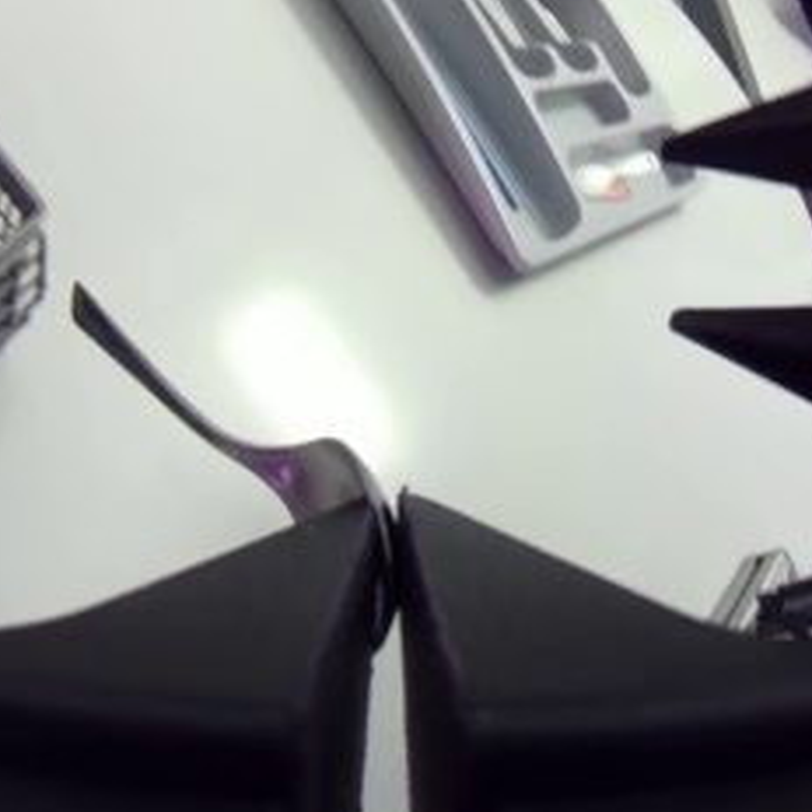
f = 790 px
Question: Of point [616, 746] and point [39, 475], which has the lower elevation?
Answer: point [39, 475]

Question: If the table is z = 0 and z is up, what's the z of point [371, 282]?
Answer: 0 cm

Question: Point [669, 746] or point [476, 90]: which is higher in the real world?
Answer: point [669, 746]

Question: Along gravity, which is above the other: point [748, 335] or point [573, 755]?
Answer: point [573, 755]

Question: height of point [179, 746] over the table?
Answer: 32 cm

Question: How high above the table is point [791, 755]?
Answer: 33 cm

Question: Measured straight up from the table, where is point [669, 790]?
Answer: 33 cm

